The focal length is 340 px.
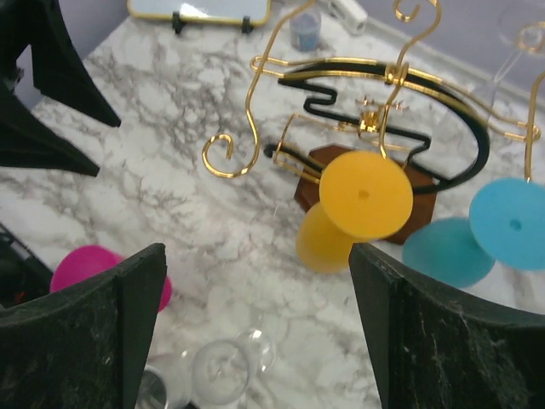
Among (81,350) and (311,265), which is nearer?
(81,350)

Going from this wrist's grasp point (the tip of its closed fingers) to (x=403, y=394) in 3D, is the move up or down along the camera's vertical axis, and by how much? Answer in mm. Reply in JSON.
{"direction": "down", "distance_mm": 34}

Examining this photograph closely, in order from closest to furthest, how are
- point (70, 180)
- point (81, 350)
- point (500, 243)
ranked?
point (81, 350) → point (500, 243) → point (70, 180)

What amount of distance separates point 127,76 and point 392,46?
531 millimetres

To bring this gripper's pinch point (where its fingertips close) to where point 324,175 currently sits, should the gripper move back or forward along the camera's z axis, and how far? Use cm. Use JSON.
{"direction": "forward", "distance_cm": 12.1}

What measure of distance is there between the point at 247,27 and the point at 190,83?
15.6 centimetres

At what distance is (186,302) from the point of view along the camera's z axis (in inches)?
20.56

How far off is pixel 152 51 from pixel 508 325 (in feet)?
2.56

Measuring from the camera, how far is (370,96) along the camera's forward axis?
0.61 metres

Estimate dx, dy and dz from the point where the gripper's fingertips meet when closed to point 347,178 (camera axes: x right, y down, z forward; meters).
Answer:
(0.067, -0.041, 0.124)

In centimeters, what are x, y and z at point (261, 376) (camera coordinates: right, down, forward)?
(-1.9, 24.5, 48.0)

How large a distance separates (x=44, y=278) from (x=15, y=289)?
0.04 metres

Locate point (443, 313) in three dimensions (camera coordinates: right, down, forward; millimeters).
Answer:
(36, 23, 70)

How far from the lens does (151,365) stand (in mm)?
496

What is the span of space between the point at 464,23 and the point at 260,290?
56.9cm

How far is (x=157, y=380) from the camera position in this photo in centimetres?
47.4

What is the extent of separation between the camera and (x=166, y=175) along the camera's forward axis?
596mm

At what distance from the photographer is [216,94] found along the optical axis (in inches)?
25.30

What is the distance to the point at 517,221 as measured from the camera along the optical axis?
26.2 centimetres

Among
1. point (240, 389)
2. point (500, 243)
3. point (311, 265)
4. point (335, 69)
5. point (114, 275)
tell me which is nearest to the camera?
point (114, 275)

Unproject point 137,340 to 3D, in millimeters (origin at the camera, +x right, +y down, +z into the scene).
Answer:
(-46, 45, 112)

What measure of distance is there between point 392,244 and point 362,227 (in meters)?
0.29

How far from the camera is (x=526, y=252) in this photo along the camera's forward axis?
253mm

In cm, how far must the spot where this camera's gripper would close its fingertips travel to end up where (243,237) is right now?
40.2

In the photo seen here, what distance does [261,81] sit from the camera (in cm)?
64.4

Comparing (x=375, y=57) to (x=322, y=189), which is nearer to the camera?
(x=322, y=189)

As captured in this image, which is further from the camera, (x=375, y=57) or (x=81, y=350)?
(x=375, y=57)
